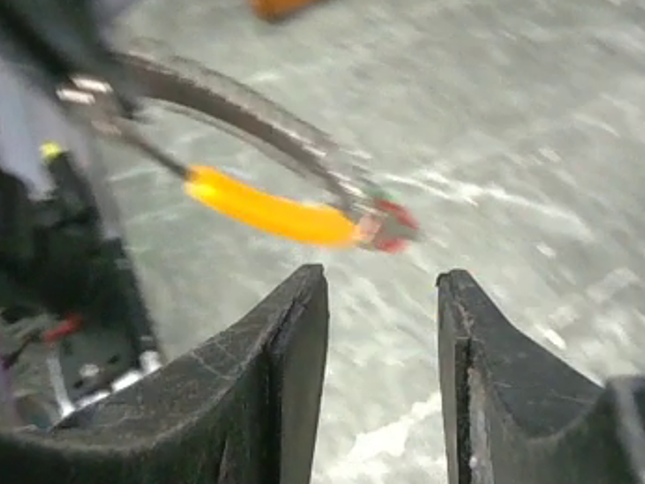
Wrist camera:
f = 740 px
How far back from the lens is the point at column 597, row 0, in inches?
20.3 in.
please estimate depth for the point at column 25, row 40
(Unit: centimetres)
20.7 cm.
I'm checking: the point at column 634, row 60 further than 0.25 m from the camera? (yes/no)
Yes.
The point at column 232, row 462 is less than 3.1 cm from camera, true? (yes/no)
No.
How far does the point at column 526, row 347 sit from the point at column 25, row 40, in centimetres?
17.0 cm.
